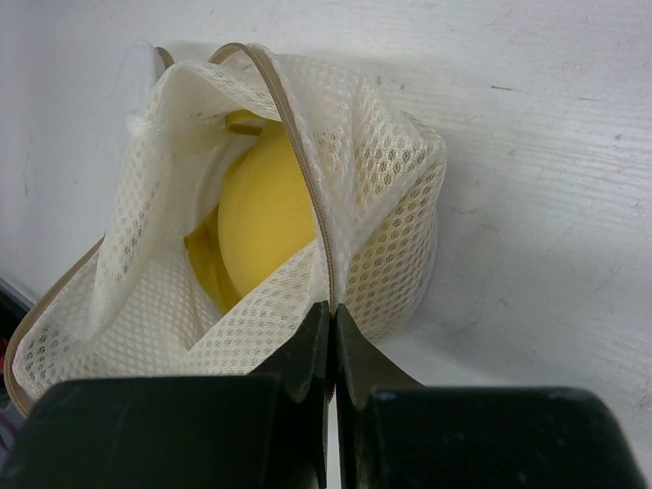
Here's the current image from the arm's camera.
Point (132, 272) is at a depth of 189 millimeters.
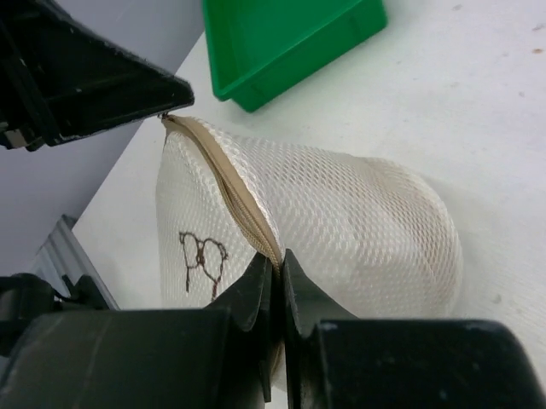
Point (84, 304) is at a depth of 500 millimeters.
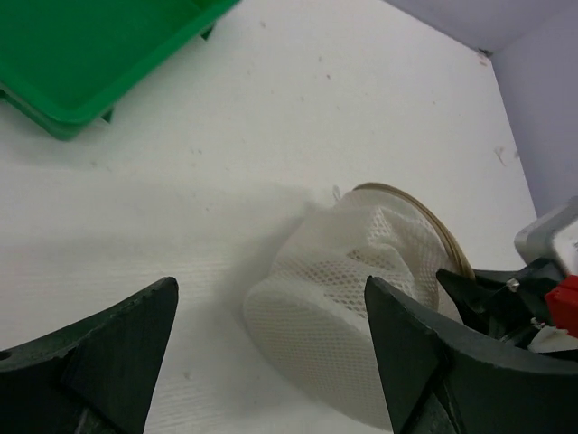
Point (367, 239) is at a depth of 264 millimeters.
